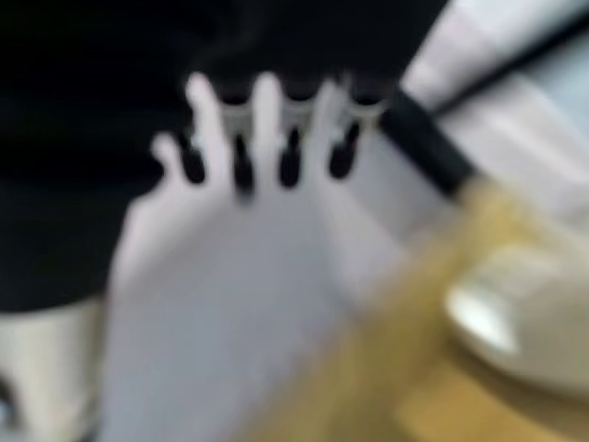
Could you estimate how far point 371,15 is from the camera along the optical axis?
7.0cm

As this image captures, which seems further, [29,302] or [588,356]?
[588,356]

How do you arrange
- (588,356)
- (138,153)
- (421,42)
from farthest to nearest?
(588,356) → (421,42) → (138,153)

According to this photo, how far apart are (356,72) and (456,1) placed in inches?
15.18

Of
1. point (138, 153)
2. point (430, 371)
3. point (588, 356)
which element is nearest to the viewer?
point (138, 153)

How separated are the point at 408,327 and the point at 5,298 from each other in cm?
18.2

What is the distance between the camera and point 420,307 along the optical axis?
192 mm

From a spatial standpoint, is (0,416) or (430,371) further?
(430,371)

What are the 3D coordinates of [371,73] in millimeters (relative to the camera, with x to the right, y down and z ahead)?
(19, -36, 86)

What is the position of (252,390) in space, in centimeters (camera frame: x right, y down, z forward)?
(-2.7, 10.9, 21.3)

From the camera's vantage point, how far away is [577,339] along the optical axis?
0.16 m

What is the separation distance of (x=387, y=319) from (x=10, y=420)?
165 mm

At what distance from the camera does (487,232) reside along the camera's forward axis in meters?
0.19

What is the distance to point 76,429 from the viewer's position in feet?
0.33

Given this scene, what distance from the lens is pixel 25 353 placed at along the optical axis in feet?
0.26

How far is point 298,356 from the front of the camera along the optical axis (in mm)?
223

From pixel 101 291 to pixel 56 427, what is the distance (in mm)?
50

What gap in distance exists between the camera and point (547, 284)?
16.7 centimetres

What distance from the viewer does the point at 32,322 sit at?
7.5cm

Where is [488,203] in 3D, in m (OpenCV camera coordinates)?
(0.105, -0.009, 0.194)

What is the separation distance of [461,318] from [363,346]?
0.06 meters

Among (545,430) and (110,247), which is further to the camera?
(545,430)
